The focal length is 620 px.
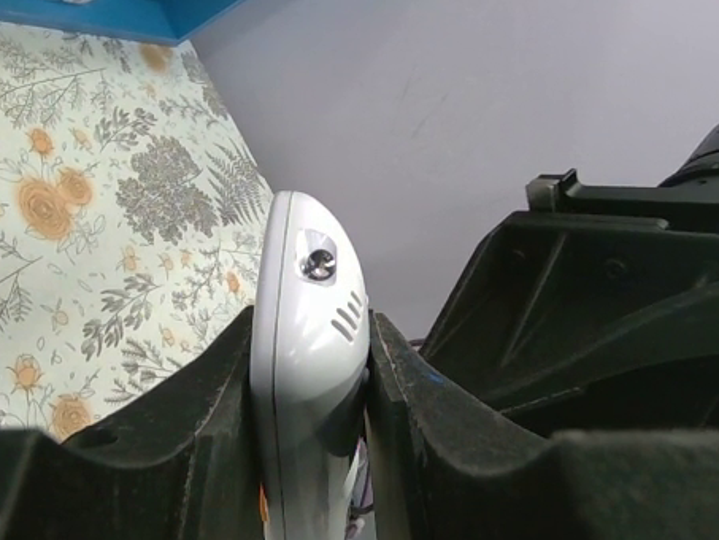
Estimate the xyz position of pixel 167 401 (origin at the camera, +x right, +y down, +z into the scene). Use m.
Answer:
(-0.028, 0.019, 0.089)

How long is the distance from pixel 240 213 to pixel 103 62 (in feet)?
0.665

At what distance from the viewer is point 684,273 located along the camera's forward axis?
166mm

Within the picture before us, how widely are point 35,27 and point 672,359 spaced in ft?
1.633

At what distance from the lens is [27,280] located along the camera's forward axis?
364 millimetres

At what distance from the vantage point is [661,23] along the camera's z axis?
67.1 centimetres

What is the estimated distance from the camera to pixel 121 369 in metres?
0.407

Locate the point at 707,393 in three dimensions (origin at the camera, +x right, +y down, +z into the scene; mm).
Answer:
(90, 32, 167)

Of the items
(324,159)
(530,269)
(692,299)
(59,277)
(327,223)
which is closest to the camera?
(327,223)

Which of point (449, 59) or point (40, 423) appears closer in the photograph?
point (40, 423)

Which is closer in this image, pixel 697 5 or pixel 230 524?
pixel 230 524

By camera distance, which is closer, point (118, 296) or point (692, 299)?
point (692, 299)

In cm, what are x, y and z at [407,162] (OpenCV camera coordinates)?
(5.8, -13.3, 77.3)

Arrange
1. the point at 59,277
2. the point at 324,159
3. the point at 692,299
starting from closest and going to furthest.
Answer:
the point at 692,299
the point at 59,277
the point at 324,159

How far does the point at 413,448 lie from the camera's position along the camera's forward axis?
0.234 ft

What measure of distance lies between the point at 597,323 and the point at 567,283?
0.056 feet

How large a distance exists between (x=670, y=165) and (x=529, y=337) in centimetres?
64.3

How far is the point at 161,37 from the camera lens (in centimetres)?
62.7

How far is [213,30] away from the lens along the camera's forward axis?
75.8cm

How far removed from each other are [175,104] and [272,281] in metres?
0.577

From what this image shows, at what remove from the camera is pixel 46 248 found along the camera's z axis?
0.388m

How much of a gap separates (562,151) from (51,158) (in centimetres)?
55.4

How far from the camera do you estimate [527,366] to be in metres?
0.164
